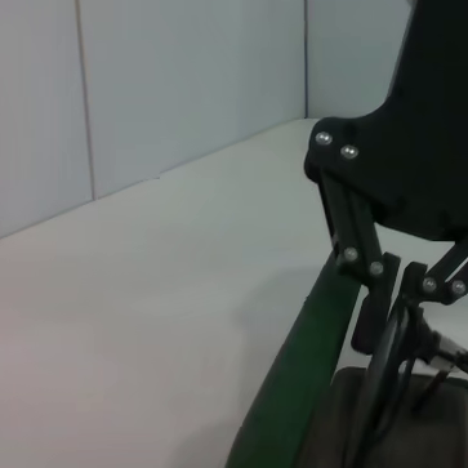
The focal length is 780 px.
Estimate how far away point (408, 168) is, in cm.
27.6
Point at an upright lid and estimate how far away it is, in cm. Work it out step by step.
Location: (307, 364)
Endpoints: (274, 359), (329, 384)
Apparent size = sqrt((329 - 274)**2 + (384 - 359)**2) = 60 px
Actual size ~ 2.0 cm
Distance = focal length * actual size / apparent size = 780 * 2.0 / 60 = 26.0 cm
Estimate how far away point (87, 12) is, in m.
0.613
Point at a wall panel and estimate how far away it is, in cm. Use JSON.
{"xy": [106, 43], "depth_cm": 63.8}
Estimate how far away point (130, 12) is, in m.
0.659
